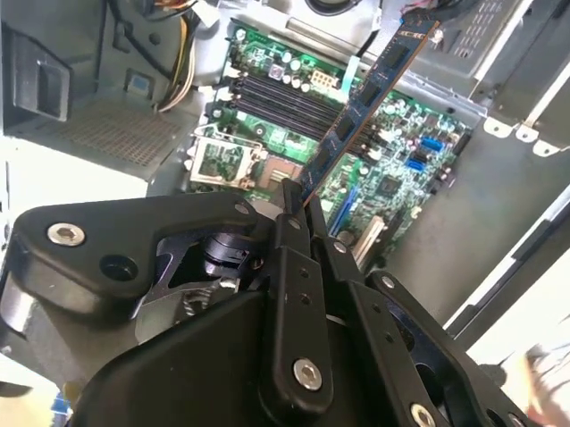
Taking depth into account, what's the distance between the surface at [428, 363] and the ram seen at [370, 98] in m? 0.095
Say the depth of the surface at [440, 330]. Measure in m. 0.102
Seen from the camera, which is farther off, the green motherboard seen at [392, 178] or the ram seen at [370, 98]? green motherboard
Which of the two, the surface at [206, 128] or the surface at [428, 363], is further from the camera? surface at [206, 128]
